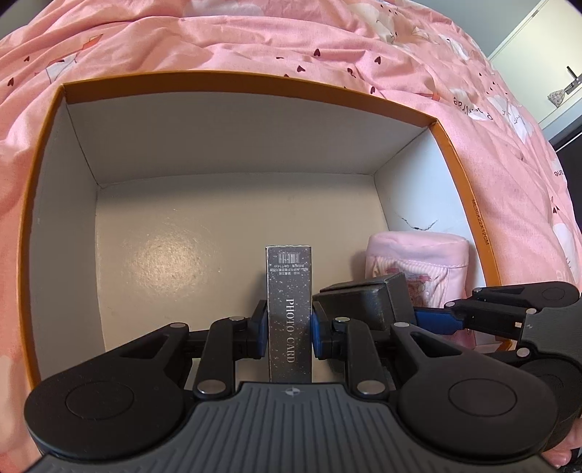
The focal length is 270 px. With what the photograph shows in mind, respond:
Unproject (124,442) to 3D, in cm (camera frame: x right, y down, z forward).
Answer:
(-3.4, 4.0, 3.6)

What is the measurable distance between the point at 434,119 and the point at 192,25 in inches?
14.16

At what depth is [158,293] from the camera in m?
0.186

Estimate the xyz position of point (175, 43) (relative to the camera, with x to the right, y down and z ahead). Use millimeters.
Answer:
(-153, -262, 259)

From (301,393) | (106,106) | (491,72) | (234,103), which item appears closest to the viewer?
(301,393)

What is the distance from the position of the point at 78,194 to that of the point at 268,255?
0.458 ft

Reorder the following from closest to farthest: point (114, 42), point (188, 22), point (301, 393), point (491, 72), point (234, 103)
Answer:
1. point (301, 393)
2. point (234, 103)
3. point (114, 42)
4. point (188, 22)
5. point (491, 72)

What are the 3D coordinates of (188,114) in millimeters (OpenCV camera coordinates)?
(-66, -83, 151)

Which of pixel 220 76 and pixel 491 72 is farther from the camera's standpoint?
pixel 491 72

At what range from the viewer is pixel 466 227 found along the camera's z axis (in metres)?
0.201

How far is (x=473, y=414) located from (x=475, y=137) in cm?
33.5

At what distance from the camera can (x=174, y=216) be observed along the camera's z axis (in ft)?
0.685

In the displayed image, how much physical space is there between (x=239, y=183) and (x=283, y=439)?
221 mm

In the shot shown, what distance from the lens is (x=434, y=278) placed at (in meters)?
0.185

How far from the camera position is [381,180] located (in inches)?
11.52

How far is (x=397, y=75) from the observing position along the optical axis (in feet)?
1.101

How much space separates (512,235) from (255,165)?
0.969 ft

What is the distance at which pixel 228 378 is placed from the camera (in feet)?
0.206

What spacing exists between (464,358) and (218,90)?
174mm

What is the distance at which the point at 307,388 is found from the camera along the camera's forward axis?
6.1cm

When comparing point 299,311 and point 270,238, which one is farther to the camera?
point 270,238

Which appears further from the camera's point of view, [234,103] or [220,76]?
[234,103]

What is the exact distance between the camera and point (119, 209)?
0.191 meters
